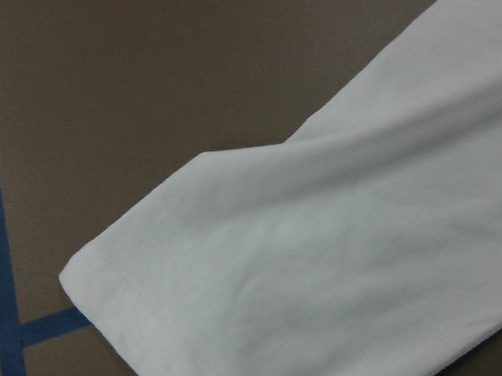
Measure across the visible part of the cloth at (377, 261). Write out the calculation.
Real size ≈ 12.1 cm
Opposite edges: (295, 133), (444, 365)
Apparent size = √((444 − 295)² + (365 − 133)²) = 276 px
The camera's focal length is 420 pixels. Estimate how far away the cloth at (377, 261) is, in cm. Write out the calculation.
Depth = focal length × real size / apparent size = 420 × 12.1 / 276 = 18.4 cm
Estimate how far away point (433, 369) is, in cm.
16.6
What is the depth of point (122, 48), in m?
0.23
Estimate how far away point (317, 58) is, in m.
0.22
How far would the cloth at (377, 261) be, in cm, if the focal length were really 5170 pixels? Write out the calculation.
Depth = focal length × real size / apparent size = 5170 × 12.1 / 276 = 226.7 cm
